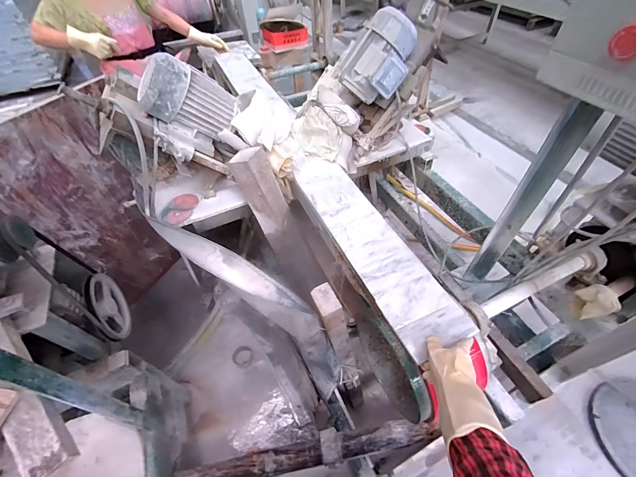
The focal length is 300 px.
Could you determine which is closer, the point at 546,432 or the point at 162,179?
the point at 162,179

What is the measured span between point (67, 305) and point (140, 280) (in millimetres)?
704

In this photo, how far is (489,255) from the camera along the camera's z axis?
1008 mm

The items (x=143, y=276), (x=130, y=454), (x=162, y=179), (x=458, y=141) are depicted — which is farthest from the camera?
(x=458, y=141)

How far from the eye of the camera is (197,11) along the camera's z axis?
7.403 ft

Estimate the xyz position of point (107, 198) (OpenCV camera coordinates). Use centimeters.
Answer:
(-81.9, -15.7, 116.7)

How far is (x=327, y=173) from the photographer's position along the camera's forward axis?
92.9 cm

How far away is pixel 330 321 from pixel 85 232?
40.36 inches

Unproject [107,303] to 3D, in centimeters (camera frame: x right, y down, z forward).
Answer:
(-63.4, 19.7, 90.0)

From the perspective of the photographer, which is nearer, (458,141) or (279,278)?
(279,278)

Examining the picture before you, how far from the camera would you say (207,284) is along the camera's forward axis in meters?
1.561

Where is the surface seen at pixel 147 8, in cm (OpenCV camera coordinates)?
(-83.5, -112.6, 146.5)

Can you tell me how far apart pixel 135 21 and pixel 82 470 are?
1744mm

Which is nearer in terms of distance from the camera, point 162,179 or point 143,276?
point 162,179

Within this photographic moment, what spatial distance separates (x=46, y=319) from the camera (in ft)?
2.268

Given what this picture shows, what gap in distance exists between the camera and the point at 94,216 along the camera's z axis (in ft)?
3.758

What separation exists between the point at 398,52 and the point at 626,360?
1.888 m

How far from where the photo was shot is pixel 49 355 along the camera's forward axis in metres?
0.742

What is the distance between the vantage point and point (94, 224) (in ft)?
3.739

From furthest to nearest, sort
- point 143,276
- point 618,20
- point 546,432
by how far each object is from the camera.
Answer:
point 143,276 > point 546,432 > point 618,20

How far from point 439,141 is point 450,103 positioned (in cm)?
50.1

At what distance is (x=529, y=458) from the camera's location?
1110 millimetres

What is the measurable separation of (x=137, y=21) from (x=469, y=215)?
1.737 metres
